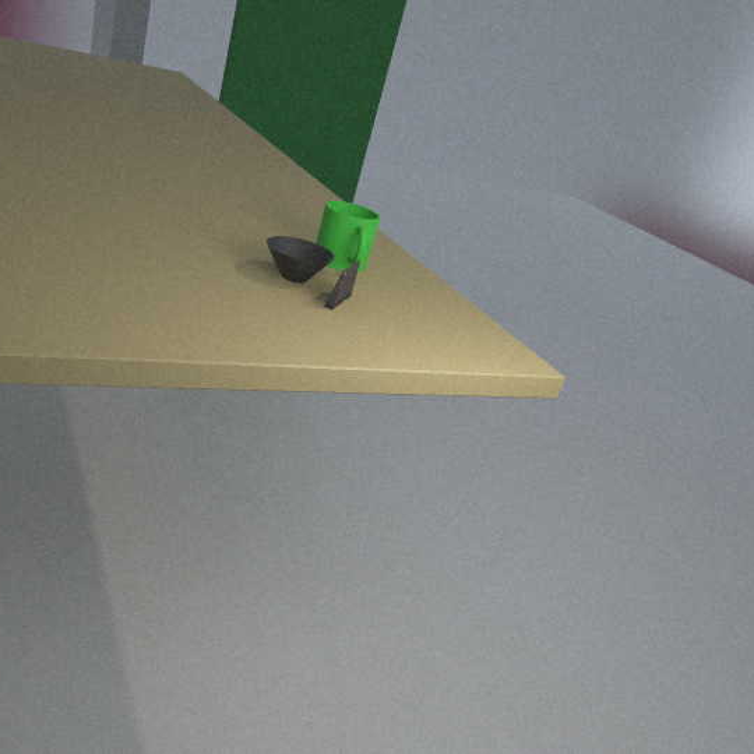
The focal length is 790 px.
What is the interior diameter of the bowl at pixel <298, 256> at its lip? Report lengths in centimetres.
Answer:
about 8.2 cm
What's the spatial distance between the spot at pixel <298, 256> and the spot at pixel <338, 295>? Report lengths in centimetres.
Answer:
about 11.3 cm
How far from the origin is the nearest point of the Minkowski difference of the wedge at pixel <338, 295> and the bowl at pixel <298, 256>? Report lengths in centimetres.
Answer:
about 2.9 cm
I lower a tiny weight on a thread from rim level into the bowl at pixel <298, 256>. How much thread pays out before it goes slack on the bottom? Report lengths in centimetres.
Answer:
about 3.0 cm
